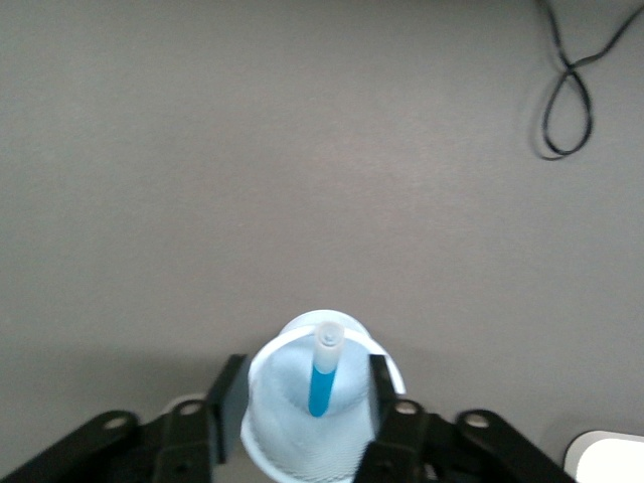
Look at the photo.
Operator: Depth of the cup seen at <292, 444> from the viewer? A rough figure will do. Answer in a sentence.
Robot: In this image, the depth of the cup seen at <292, 444> is roughly 23 centimetres.
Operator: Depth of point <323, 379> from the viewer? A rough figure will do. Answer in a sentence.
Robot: In this image, the depth of point <323, 379> is roughly 22 centimetres.
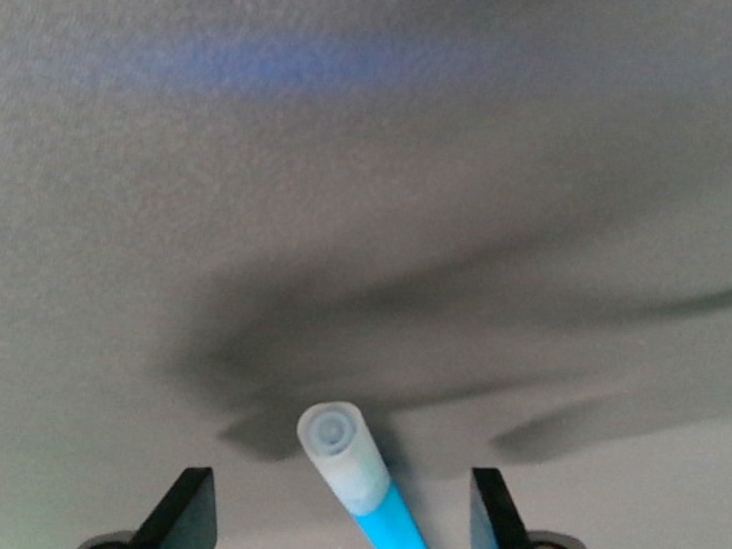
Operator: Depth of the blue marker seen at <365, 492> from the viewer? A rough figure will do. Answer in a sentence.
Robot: In this image, the depth of the blue marker seen at <365, 492> is roughly 14 centimetres.
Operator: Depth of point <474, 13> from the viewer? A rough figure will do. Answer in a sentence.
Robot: In this image, the depth of point <474, 13> is roughly 7 centimetres.
